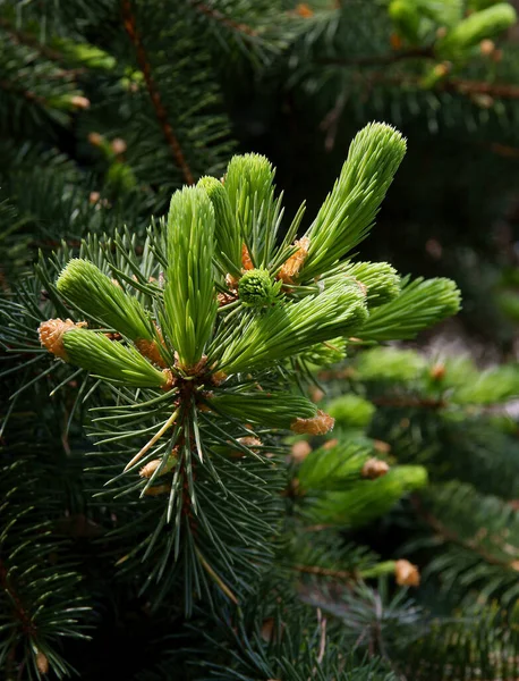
Depth of point (298, 510) from the viewer? Roughly is fine.

349 millimetres

Depth of the green cone bud at (354, 198) from the viewer? Roughly is fine.

248 millimetres

Depth of point (164, 369) from the viewer? Roughly is fine.

246 millimetres

